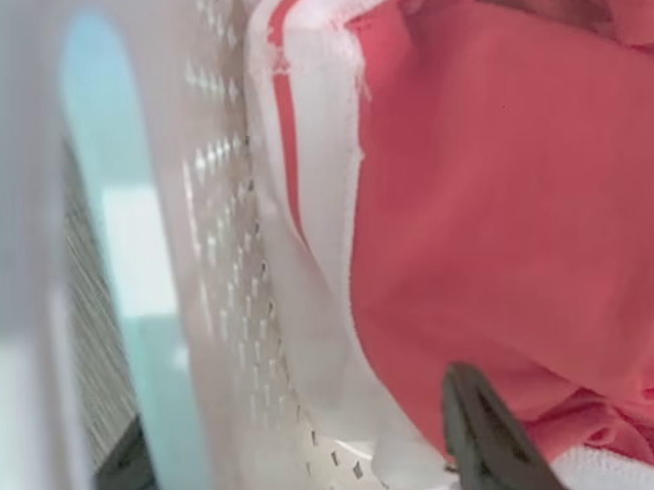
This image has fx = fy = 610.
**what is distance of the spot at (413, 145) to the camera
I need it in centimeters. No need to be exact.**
13 centimetres

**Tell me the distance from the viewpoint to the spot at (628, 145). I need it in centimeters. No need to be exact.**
12 centimetres

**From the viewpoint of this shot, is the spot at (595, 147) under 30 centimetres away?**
yes

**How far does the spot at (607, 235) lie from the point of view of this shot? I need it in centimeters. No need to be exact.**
13 centimetres

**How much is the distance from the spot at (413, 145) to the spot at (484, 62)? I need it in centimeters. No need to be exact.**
2 centimetres

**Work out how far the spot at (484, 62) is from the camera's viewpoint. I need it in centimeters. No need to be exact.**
12 centimetres

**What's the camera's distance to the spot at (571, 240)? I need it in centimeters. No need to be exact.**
13 centimetres

